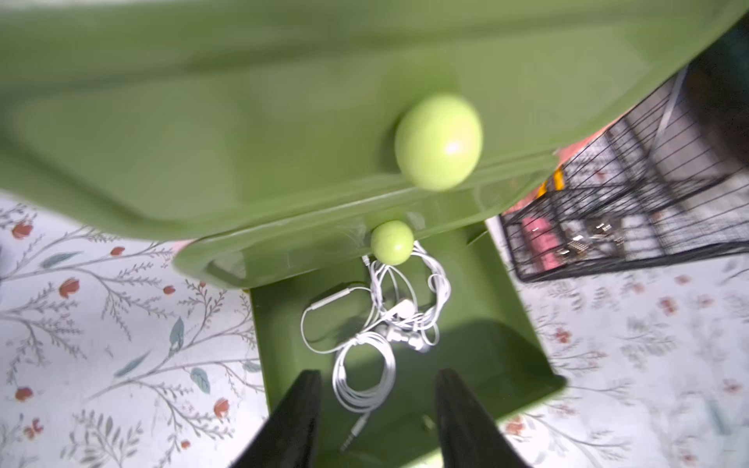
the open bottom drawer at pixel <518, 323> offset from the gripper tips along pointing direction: 96 mm.
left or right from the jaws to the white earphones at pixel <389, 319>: Right.
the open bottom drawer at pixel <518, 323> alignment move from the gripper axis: Right: 117 mm and down: 69 mm.
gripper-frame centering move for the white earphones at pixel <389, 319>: Right: 13 mm and down: 77 mm.
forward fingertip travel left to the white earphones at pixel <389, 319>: 109 mm.
